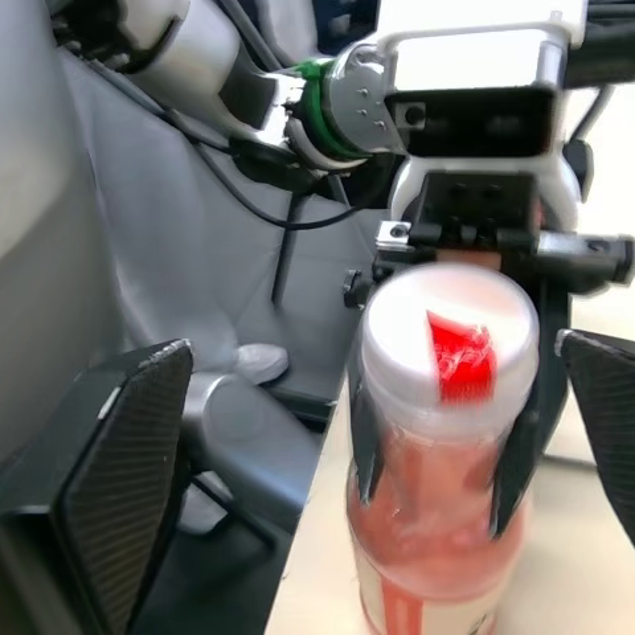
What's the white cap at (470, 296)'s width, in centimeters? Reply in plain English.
To fit around the white cap at (470, 296), the fingers should spread 3.5 cm.

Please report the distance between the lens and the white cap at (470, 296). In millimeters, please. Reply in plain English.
From where the picture was taken, the white cap at (470, 296) is about 113 mm away.

